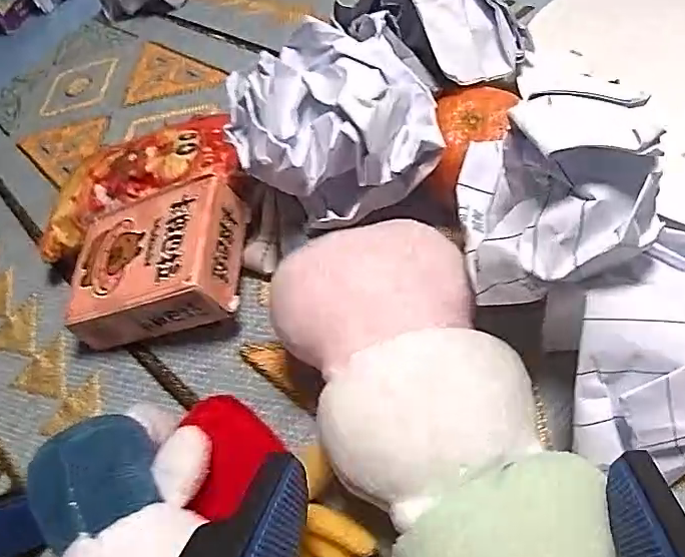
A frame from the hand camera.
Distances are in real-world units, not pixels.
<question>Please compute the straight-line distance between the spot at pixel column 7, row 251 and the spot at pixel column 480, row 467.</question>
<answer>21.6 centimetres.</answer>
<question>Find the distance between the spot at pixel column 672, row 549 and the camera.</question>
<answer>7.5 centimetres.</answer>
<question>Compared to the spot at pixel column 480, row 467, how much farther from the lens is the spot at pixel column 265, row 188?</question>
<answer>8.0 centimetres.</answer>
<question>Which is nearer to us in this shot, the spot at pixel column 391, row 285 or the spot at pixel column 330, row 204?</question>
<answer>The spot at pixel column 391, row 285.</answer>
